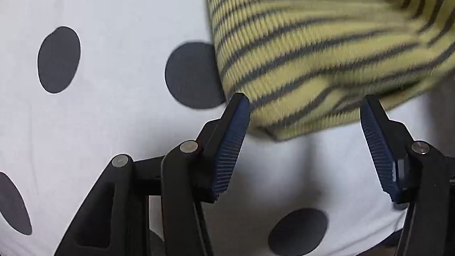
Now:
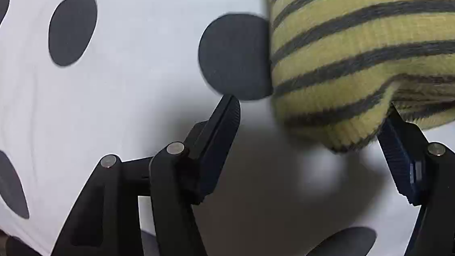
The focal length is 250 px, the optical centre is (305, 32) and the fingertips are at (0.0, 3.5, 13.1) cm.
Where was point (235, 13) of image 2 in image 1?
[190, 41]
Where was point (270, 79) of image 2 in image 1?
[222, 90]
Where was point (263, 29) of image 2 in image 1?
[211, 52]
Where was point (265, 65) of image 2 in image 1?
[217, 79]
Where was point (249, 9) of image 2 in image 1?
[200, 37]
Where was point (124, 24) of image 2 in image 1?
[103, 55]
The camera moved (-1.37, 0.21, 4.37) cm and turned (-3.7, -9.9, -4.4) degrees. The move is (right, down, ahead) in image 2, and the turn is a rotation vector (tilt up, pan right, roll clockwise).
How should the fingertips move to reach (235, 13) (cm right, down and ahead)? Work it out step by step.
In image 1: (190, 41)
Lens distortion: small
Corrected for the turn = (190, 41) rotated by (3.7, 9.9, 4.4) degrees = (239, 18)
Disparity in y = 18 - 13 = 5 px, too small to triangulate
Estimated depth ≈ 16.4 cm
Right of the camera = (x - centre x) * depth / focal length = (235 - 305) * 16.4 / 250 = -4.6 cm
Down from the camera = (y - centre y) * depth / focal length = (13 - 32) * 16.4 / 250 = -1.2 cm
Offset = (right, down, depth) - fingertips = (-4.6, -1.2, 16.4) - (0.0, 3.5, 13.1) = (-4.6, -4.7, 3.3) cm
Between the fingers? no
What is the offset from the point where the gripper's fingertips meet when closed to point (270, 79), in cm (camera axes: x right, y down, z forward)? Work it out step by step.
In image 1: (222, 90)
Lens distortion: too large to triangulate
Estimated depth ≈ 15.1 cm
Right of the camera = (x - centre x) * depth / focal length = (270 - 305) * 15.1 / 250 = -2.1 cm
Down from the camera = (y - centre y) * depth / focal length = (79 - 32) * 15.1 / 250 = 2.8 cm
Offset = (right, down, depth) - fingertips = (-2.1, 2.8, 15.1) - (0.0, 3.5, 13.1) = (-2.1, -0.7, 2.0) cm
Between the fingers? no
